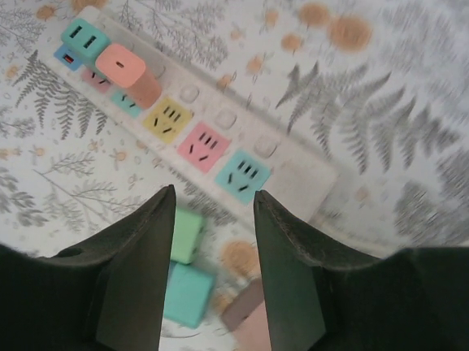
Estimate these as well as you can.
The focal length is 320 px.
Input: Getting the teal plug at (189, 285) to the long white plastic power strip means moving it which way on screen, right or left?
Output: right
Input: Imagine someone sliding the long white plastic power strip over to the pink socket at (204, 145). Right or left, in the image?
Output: left
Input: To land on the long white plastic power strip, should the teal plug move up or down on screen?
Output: up
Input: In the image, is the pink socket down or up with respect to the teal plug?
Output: up
